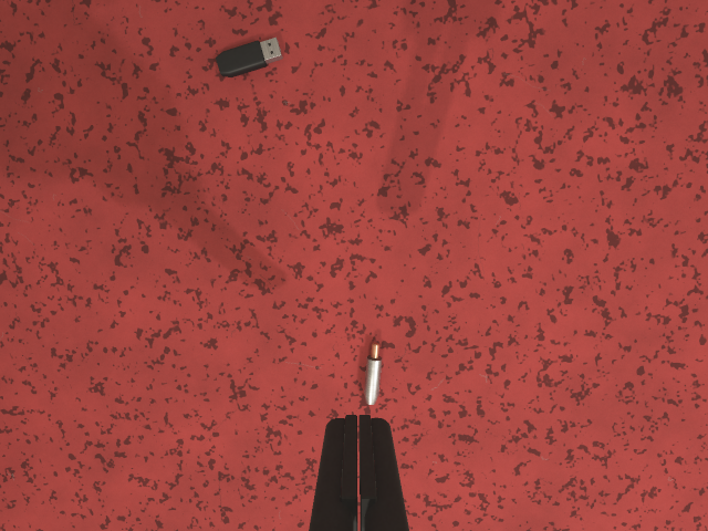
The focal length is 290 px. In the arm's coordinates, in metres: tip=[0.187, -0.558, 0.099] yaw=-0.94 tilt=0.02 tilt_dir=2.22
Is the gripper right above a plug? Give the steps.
Plug: at (373, 375)
Going straight down, the gripper lands at: (359, 353)
Offset right in the image ~ 0.010 m
Offset up in the image ~ -0.012 m
Image right, in the arm's axes = (cos(yaw), sin(yaw)) = (cos(-0.94), sin(-0.94)) = (0.590, -0.808)
Image up, in the arm's axes = (-sin(yaw), cos(yaw)) = (0.808, 0.590)
Move = offset right * image right + offset up * image up = 0.010 * (0.590, -0.808) + (-0.012) * (0.808, 0.590) = (-0.004, -0.015) m
New position = tip + move = (0.187, -0.558) + (-0.004, -0.015) = (0.183, -0.573) m
Length of the move = sqrt((-0.004)**2 + (-0.015)**2) = 0.016 m
Lined up (within 0.02 m)? 0.016 < 0.02, so yes
